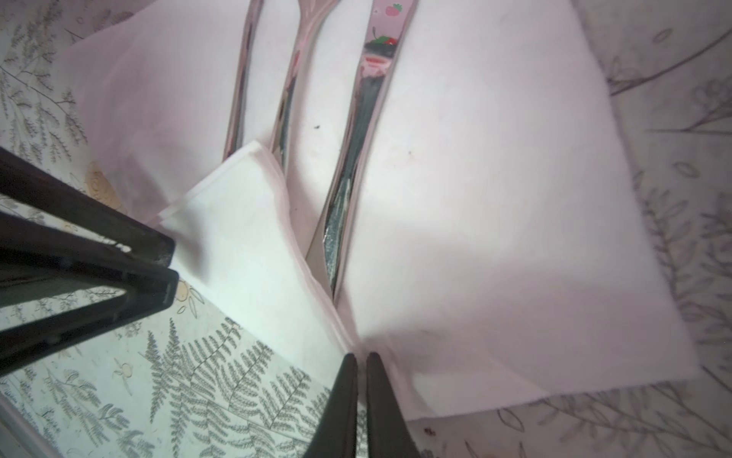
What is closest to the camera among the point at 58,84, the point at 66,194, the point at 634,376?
the point at 634,376

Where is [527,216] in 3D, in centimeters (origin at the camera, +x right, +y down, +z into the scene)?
(5.1, -0.2, 7.9)

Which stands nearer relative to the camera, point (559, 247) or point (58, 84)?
point (559, 247)

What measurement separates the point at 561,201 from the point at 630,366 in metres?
0.048

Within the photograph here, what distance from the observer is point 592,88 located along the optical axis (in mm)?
73

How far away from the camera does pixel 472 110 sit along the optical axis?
82mm

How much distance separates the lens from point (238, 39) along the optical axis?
0.359 feet

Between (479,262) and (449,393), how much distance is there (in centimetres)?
4.5

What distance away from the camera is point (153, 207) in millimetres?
129

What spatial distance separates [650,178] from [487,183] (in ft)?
0.134

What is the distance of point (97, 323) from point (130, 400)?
3.88 inches

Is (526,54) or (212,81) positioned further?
(212,81)

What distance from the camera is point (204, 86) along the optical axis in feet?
0.382

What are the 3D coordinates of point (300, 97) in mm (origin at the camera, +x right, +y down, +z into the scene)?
(-24, -47, 102)

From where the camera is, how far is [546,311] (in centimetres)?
7.9

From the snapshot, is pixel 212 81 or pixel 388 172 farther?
pixel 212 81

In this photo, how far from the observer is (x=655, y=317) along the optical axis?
0.071m

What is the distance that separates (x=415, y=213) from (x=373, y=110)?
0.038m

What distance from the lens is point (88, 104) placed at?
0.141 meters

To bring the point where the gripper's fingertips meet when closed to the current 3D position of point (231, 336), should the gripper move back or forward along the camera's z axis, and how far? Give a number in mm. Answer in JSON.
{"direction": "forward", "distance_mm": 25}

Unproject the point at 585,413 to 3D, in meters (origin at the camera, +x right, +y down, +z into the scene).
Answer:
(0.067, 0.054, 0.078)

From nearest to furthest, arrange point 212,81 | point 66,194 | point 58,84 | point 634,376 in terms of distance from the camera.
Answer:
point 634,376, point 66,194, point 212,81, point 58,84

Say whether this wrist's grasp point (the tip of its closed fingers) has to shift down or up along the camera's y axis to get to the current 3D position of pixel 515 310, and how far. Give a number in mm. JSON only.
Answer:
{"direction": "up", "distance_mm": 25}

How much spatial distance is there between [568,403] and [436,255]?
0.188ft

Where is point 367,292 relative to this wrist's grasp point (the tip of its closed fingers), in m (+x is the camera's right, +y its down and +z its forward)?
(0.003, -0.026, 0.002)

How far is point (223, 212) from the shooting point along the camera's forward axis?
0.111 meters

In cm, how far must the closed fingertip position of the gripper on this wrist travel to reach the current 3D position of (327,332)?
1.7
